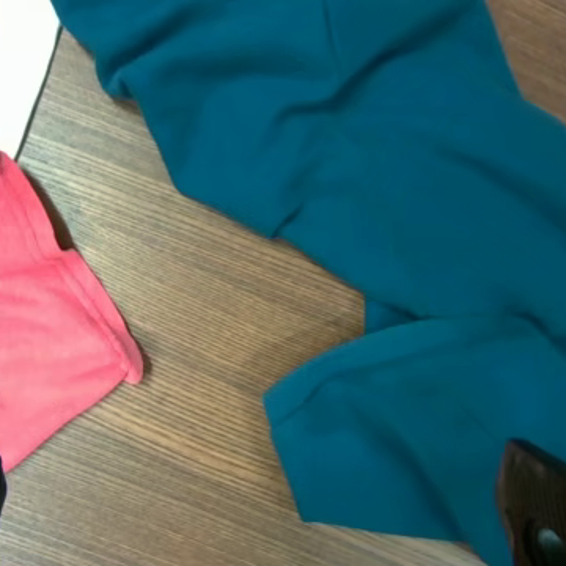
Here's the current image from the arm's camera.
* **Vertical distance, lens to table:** 29 cm
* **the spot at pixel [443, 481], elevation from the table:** 2 cm
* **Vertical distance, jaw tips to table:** 19 cm
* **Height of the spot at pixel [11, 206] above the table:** 2 cm
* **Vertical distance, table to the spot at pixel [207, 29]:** 2 cm
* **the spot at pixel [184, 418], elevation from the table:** 0 cm
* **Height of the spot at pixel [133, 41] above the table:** 2 cm
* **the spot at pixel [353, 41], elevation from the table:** 2 cm
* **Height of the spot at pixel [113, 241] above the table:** 0 cm
